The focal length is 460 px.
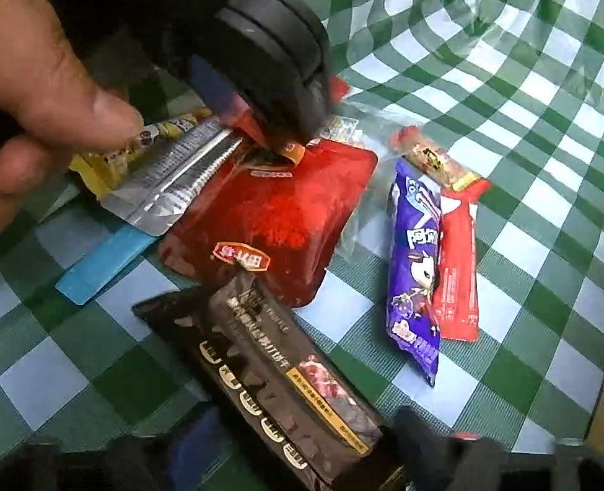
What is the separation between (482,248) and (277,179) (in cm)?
12.3

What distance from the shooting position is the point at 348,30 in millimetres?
362

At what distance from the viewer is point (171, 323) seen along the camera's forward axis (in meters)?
0.18

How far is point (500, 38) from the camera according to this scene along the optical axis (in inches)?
16.74

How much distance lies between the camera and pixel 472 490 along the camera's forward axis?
0.07 meters

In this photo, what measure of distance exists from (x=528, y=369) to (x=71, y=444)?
0.21 metres

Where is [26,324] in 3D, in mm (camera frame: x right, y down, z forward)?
(-126, 32, 182)

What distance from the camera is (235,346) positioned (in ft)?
0.54

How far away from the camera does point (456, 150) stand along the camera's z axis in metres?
0.31

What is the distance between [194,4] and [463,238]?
189 millimetres

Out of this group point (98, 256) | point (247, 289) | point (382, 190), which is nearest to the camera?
point (247, 289)

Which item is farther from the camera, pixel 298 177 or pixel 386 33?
pixel 386 33

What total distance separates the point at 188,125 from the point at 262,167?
0.06 metres

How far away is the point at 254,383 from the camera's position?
0.509 feet

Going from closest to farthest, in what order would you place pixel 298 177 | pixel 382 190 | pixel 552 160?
pixel 298 177 < pixel 382 190 < pixel 552 160

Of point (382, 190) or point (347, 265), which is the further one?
point (382, 190)

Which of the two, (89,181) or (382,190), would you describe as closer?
(89,181)

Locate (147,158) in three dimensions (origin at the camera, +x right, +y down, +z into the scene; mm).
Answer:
(-85, -50, 245)

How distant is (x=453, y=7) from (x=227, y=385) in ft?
1.48

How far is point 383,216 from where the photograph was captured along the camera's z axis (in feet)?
0.85

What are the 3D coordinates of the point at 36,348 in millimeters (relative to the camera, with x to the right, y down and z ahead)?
(-116, 41, 176)

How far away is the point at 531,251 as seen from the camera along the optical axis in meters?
0.26

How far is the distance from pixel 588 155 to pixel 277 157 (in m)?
0.29
